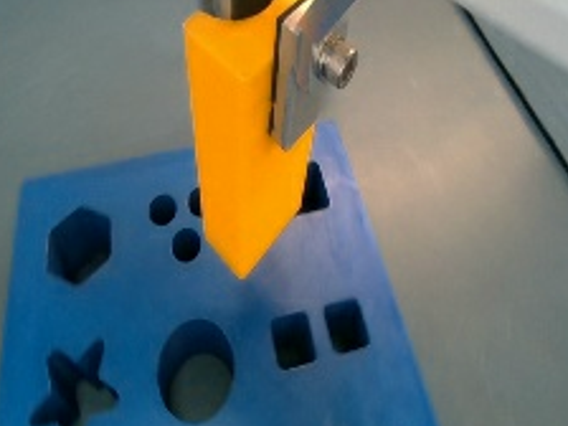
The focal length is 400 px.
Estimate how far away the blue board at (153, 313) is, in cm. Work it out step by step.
True span ≈ 22.8 cm
Opposite edges: (8, 313), (396, 313)
Apparent span = 396 - 8 = 388 px
Distance = focal length · true span / apparent span = 400 · 22.8 / 388 = 23.5 cm
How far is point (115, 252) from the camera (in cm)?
24.9
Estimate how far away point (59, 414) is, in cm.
22.4
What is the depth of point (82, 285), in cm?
23.9
